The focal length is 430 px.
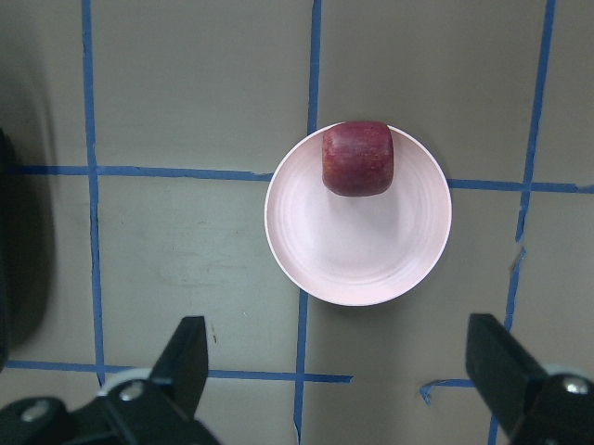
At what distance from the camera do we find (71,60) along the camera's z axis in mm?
456

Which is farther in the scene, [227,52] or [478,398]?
[478,398]

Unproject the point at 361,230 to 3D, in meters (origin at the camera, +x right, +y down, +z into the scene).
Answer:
(0.063, 0.010, 0.479)

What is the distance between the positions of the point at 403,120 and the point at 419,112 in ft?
0.061

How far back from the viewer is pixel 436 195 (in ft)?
1.500

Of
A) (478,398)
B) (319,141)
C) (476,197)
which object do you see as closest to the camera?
(319,141)

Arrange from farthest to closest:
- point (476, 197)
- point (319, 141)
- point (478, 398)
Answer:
1. point (478, 398)
2. point (476, 197)
3. point (319, 141)

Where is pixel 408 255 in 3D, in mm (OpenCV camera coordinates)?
(114, 38, 475)

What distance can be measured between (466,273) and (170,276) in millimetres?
338

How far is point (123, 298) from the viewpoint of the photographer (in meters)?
0.503

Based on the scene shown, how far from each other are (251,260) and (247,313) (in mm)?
65

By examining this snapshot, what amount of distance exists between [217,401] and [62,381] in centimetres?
18.8

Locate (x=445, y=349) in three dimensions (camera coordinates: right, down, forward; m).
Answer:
(0.167, 0.151, 0.511)

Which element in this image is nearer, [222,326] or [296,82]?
[296,82]

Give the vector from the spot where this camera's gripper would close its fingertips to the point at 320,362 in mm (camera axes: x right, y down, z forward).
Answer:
(8, 130, 357)

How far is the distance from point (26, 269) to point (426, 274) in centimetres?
45.1

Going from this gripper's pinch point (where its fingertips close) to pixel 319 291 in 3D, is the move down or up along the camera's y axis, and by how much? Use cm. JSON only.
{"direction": "down", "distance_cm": 3.8}

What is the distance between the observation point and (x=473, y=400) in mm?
523

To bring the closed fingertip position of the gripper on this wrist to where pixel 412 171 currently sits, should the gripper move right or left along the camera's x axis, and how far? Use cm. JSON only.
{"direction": "right", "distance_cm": 10.3}

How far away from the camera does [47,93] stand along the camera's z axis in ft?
1.516

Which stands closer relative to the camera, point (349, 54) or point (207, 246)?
point (349, 54)

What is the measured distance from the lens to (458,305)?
50.2cm

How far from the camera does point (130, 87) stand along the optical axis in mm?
461

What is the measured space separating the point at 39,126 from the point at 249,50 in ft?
0.793

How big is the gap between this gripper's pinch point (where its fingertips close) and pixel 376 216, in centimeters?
32.7

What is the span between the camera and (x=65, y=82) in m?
0.460

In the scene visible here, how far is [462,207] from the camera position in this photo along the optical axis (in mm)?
481
